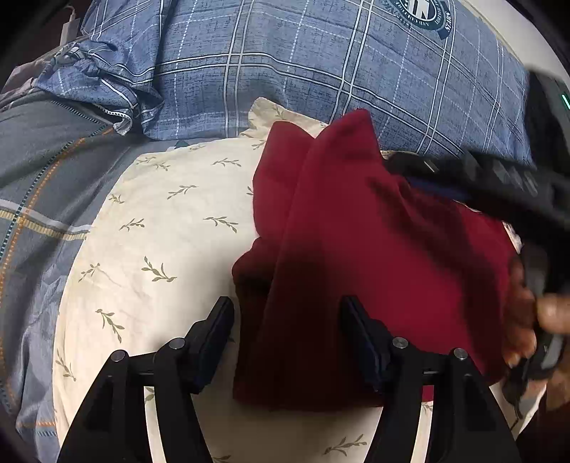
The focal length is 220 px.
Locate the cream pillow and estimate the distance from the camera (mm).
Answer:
(160, 232), 117 mm

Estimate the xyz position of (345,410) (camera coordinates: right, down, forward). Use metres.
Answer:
(0.028, 0.078, 0.078)

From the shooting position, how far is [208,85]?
0.617ft

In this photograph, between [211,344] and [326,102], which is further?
[326,102]

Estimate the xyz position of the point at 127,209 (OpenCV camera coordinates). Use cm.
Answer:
(-11.4, -2.5, 12.8)

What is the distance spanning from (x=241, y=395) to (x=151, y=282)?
0.235 feet

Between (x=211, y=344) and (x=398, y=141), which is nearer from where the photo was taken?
(x=211, y=344)

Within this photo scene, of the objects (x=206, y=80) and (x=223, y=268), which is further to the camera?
(x=206, y=80)

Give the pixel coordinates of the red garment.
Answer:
(356, 249)

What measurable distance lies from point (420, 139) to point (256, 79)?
223 mm

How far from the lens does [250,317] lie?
9.6cm

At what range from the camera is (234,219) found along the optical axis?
0.437 ft

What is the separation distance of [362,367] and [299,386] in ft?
0.09

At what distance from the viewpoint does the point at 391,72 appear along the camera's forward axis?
19.1 cm

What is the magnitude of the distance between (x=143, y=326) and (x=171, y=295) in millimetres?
23

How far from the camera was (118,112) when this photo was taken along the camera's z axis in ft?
0.50

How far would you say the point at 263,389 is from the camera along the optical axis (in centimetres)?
7.8

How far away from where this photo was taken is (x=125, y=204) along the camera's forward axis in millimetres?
131

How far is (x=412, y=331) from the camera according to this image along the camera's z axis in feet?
0.33
